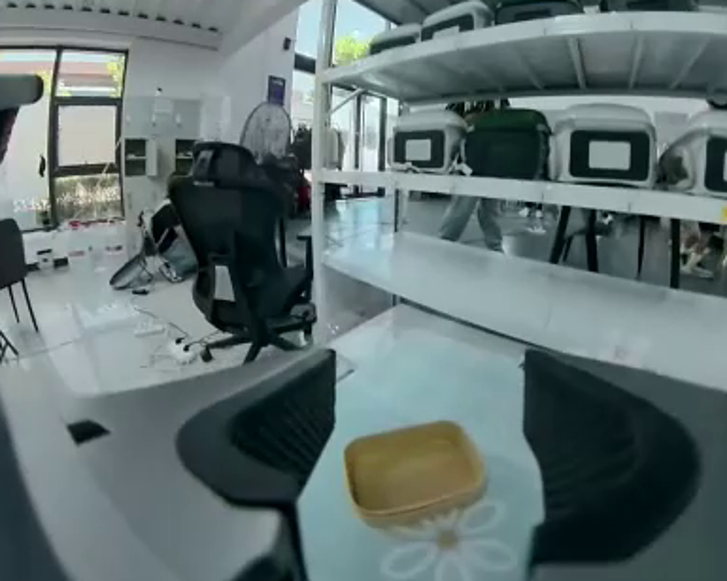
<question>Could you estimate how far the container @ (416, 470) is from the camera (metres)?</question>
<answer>0.392</answer>
